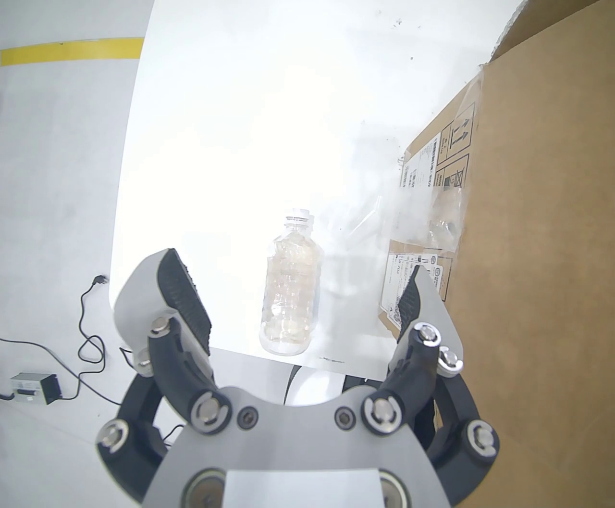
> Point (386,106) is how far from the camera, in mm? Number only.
303
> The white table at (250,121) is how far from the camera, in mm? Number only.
318
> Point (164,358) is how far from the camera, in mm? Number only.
70
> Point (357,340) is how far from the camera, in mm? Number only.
332
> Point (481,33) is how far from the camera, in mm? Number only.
283
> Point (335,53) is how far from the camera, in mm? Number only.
301
